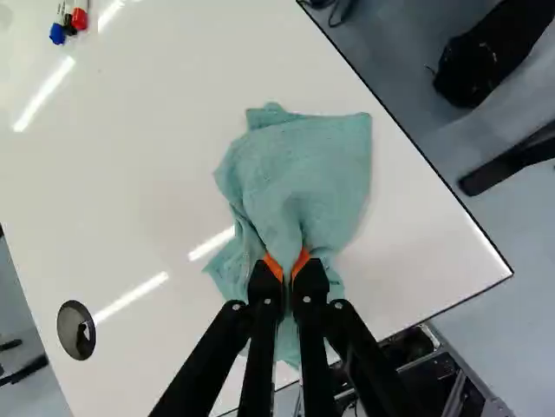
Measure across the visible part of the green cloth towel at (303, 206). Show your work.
True size ≈ 12.4 cm
Edges: (227, 199), (361, 212)
Apparent size = √((361 − 227)² + (212 − 199)²) = 135 px
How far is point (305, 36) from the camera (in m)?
0.218
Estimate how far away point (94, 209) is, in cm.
29.4
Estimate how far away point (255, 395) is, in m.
0.081
